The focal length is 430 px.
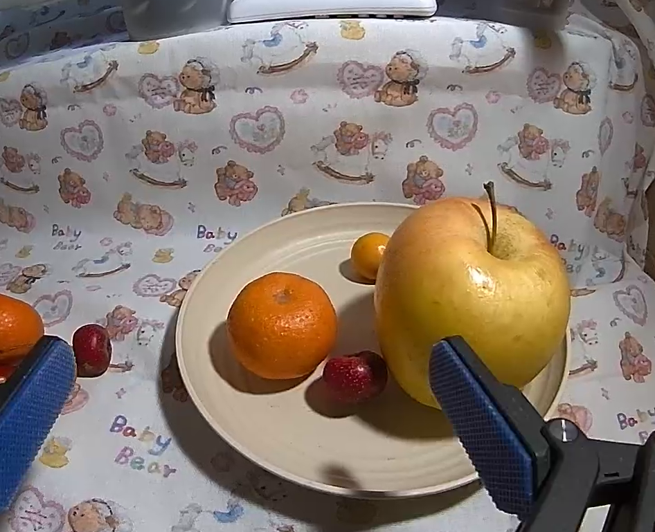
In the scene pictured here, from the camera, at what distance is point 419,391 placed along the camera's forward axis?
0.538 feet

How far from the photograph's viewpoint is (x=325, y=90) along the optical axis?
0.25 m

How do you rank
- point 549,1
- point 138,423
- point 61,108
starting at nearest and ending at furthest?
point 138,423, point 549,1, point 61,108

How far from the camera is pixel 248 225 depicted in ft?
1.00

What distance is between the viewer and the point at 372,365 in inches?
6.90

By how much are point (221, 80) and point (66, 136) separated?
12.9 cm

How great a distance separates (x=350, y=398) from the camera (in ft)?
0.57

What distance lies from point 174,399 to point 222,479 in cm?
5.1

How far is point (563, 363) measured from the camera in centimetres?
17.2

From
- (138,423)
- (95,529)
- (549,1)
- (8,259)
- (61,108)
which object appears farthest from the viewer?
(8,259)

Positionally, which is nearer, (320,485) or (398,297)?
(320,485)

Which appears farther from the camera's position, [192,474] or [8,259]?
[8,259]

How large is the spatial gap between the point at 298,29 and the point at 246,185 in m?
0.12

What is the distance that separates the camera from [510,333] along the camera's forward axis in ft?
0.46

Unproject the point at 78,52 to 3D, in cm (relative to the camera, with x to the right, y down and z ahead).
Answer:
(-17.9, -15.5, 24.3)

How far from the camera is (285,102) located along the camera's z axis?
257 millimetres

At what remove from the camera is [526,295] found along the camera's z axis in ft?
0.47

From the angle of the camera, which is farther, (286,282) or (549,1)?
(549,1)

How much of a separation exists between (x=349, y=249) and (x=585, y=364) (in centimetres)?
16.6

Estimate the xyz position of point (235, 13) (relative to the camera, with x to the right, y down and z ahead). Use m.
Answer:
(-0.057, -0.168, 0.242)

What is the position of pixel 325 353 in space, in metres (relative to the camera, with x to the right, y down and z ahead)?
(0.000, 0.039, 0.189)

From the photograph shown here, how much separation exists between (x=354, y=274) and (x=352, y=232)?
0.04 meters

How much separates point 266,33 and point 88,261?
20.8 centimetres
